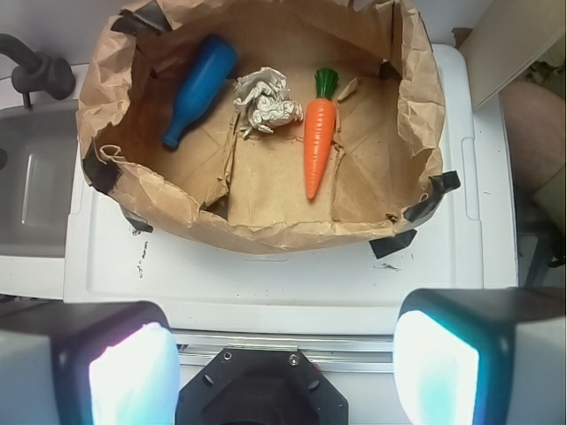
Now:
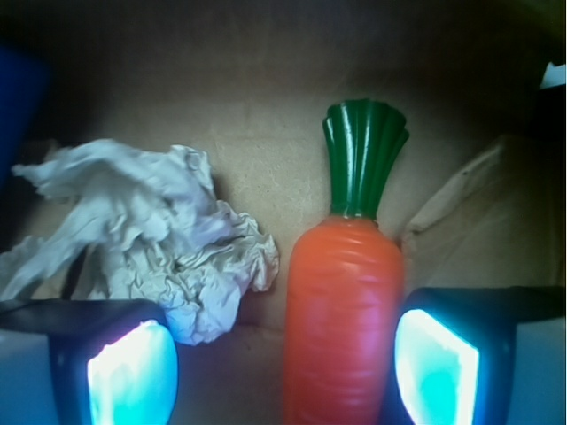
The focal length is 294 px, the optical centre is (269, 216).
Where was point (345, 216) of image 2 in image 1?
[319, 97]
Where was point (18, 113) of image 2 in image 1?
[229, 67]
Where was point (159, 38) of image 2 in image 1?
[266, 48]
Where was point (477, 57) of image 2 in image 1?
[360, 55]
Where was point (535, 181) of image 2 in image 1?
[379, 91]
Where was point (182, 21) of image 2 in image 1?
[274, 44]
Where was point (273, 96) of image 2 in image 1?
[299, 67]
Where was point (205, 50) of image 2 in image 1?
[279, 52]
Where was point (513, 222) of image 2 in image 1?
[371, 103]
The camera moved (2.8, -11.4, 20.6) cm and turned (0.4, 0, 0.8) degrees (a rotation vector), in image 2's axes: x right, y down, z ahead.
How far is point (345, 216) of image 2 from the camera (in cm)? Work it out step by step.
In image 1: (319, 97)
Lens distortion: small
Corrected for the turn = (319, 97) rotated by (-0.4, 0, -0.8) degrees = (317, 99)
Disparity in y = 99 - 216 = -117 px
Pixels from centre = 99 - 216 = -117 px
Depth = (focal length * move down - pixels from centre * move ahead) / disparity = (294 * (-11.4) - (-117) * 20.6) / (-117) = (-3351.6 - (-2410.2)) / (-117) = -941.4 / (-117) = 8.0 cm
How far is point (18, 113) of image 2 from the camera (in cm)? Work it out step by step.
In image 1: (229, 67)
Lens distortion: too large to triangulate
Estimated depth ~ 7.3 cm
